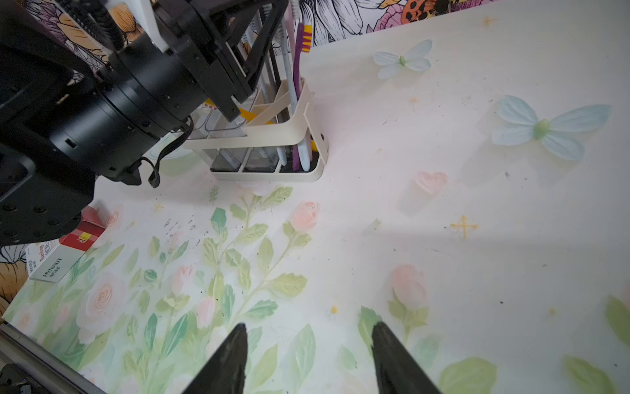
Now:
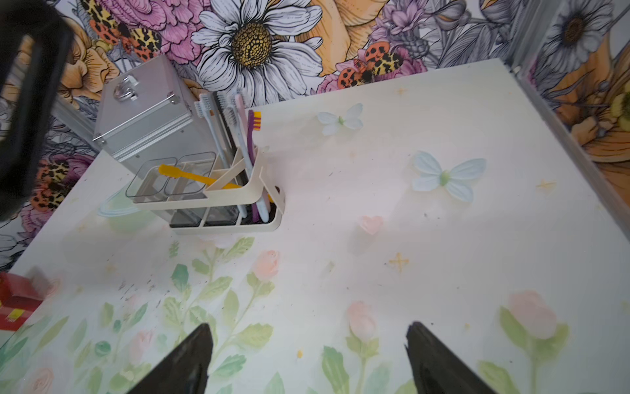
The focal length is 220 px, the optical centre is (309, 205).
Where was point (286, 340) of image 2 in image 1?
[320, 294]
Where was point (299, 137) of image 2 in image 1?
[348, 81]
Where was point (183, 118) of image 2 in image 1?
hidden
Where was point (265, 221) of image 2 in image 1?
[305, 169]
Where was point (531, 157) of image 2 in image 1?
out of view
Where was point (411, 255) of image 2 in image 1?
[480, 221]
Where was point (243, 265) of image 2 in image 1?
[280, 213]
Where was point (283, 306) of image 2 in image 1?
[319, 260]
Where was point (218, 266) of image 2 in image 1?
[255, 212]
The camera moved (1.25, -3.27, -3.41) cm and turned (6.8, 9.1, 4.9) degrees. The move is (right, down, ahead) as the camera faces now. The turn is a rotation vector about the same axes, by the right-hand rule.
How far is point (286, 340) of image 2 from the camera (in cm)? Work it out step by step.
In image 1: (320, 294)
Lens distortion: small, but non-square pixels can throw off triangulation
Estimated depth ≈ 29.2 cm
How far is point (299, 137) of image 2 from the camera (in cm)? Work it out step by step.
In image 1: (348, 81)
Lens distortion: small, but non-square pixels can throw off triangulation
Estimated depth ≈ 49.4 cm
